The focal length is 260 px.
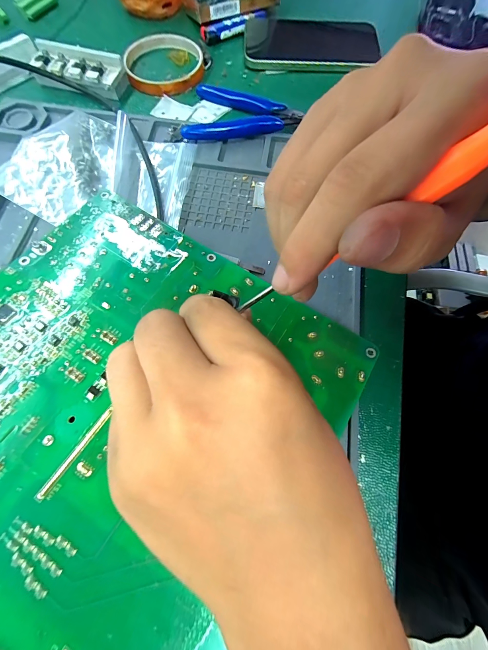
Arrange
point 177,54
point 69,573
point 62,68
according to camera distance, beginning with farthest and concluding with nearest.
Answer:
point 177,54
point 62,68
point 69,573

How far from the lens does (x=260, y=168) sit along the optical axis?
0.754ft

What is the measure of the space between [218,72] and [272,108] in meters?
0.094

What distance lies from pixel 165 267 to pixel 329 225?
116mm

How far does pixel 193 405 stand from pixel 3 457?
0.401ft

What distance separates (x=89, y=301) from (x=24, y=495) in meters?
0.099

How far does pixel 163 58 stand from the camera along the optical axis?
288 mm

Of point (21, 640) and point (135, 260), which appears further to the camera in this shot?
point (135, 260)

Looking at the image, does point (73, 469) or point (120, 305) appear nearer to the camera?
point (73, 469)

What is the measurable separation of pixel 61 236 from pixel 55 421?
0.116 metres

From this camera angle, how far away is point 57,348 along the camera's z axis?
0.144m

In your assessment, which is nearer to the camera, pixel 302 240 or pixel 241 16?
pixel 302 240

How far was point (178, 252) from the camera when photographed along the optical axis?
0.172 metres

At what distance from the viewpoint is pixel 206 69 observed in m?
0.283

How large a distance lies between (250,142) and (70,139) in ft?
0.530

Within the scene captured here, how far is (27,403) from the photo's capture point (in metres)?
0.132

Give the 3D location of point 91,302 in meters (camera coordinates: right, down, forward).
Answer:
(-0.091, -0.013, 0.155)

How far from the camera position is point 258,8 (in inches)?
11.56

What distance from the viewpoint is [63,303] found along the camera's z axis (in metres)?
0.154

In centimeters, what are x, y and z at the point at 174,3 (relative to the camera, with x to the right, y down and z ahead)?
(-8.1, -37.3, 30.1)

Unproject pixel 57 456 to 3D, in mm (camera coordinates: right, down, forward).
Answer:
(-90, 63, 125)

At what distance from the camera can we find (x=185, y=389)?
0.233 ft

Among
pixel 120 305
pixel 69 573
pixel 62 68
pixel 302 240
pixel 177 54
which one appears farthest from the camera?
pixel 177 54
